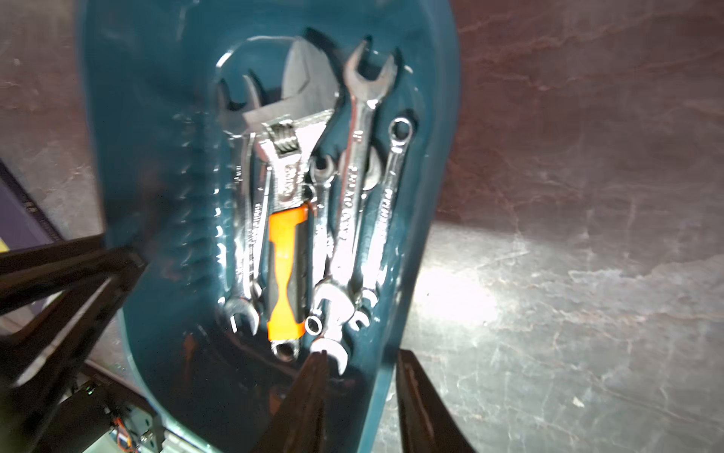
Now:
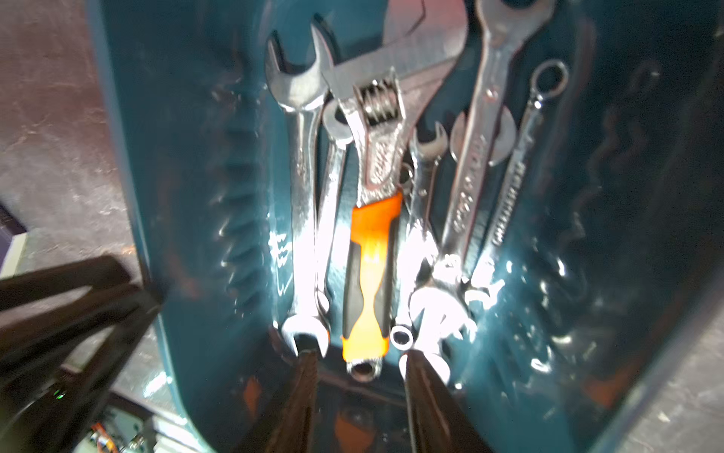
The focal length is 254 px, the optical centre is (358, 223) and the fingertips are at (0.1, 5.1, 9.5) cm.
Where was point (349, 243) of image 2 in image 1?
[268, 241]
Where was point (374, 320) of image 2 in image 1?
[288, 307]
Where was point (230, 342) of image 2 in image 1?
[181, 310]
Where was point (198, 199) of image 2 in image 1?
[164, 195]
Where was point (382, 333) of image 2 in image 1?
[295, 319]
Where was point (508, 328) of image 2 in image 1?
[387, 323]
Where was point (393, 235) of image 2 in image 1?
[302, 238]
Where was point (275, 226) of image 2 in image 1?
[222, 223]
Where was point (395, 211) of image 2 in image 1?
[300, 219]
